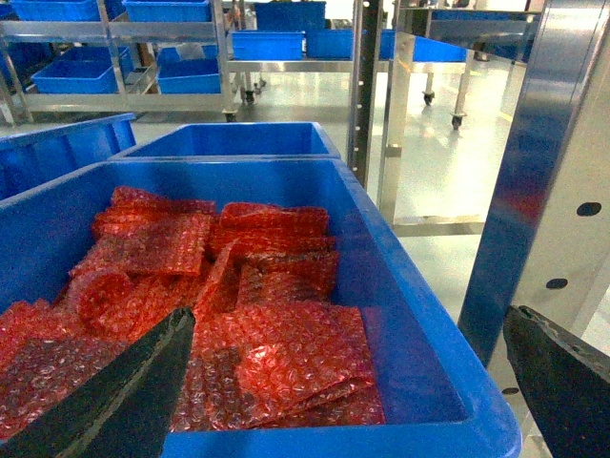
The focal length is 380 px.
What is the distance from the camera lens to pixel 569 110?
18.3 centimetres

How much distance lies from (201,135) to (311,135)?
282mm

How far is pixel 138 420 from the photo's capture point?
74 millimetres

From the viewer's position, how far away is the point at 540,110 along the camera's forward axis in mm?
201

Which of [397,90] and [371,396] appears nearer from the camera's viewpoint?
[371,396]

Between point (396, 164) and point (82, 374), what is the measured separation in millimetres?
745

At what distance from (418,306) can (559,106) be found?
12.1 cm

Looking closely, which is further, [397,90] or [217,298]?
[397,90]

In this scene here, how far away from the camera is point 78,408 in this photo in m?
0.066

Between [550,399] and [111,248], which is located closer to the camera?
[550,399]

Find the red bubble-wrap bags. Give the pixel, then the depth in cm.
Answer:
(218, 287), 35.5 cm

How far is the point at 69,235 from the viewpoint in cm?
43.0

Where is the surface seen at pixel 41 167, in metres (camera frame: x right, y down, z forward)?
(-0.437, -0.113, 0.617)

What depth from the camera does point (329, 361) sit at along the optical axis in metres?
0.254

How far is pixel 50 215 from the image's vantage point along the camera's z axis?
403 mm

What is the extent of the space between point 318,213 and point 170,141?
0.497 m

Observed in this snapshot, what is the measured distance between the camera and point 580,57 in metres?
0.178

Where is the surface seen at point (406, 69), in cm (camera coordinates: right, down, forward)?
(19.1, -33.8, 76.6)
